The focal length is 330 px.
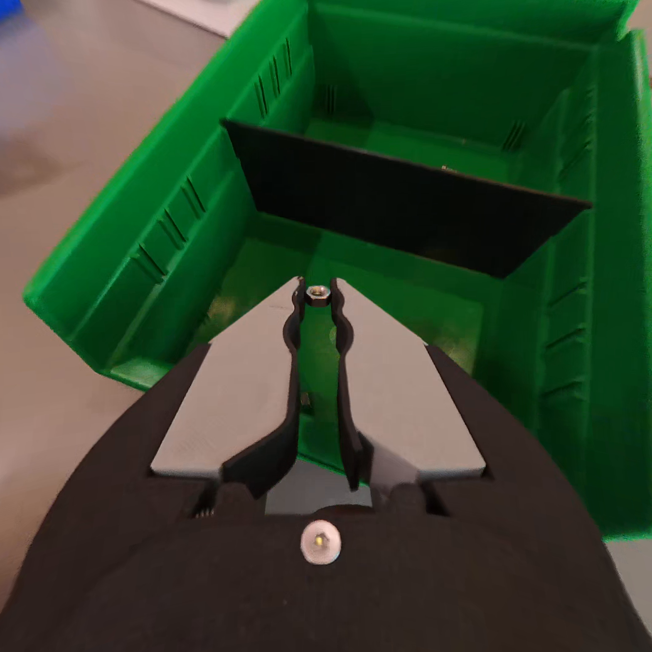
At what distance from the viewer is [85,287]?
5.44 inches

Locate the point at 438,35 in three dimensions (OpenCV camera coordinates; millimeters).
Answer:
(79, -207, 230)

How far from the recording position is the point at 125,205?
144 mm

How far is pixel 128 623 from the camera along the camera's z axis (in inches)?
1.69

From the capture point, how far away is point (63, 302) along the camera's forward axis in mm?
131

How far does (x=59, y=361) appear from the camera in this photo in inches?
8.47

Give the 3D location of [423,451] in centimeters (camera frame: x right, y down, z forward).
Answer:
(1.9, 2.5, 6.9)

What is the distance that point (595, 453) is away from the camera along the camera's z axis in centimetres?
11.8

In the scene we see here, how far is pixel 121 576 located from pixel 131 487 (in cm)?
1.7

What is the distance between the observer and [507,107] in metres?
0.255

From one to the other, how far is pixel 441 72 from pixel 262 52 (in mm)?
137

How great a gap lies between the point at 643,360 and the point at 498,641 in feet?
0.359

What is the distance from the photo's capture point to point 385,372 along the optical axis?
8.7 centimetres

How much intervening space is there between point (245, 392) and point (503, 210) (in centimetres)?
17.0

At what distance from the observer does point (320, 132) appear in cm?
29.2

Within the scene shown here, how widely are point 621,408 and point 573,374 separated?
26 mm

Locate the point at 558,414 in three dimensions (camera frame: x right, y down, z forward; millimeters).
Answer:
(95, 35, 141)

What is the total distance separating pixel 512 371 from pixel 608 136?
0.128 metres
